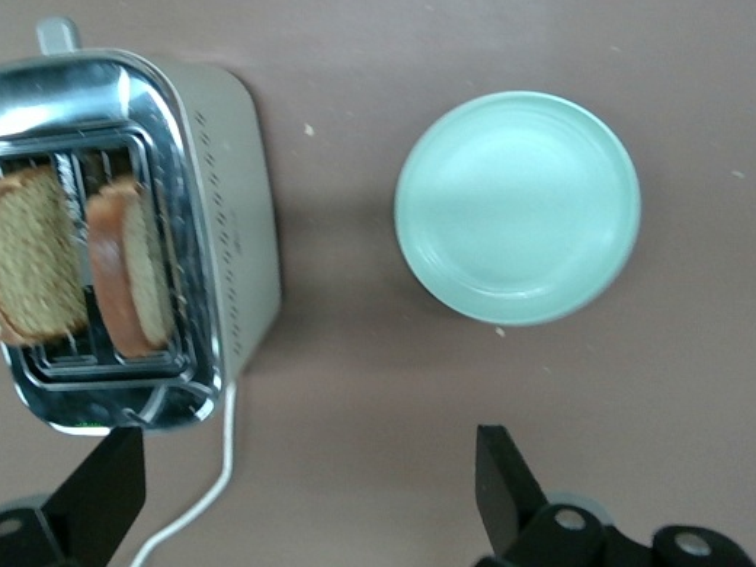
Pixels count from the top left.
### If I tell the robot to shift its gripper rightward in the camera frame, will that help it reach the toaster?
no

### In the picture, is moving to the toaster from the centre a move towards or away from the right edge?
away from

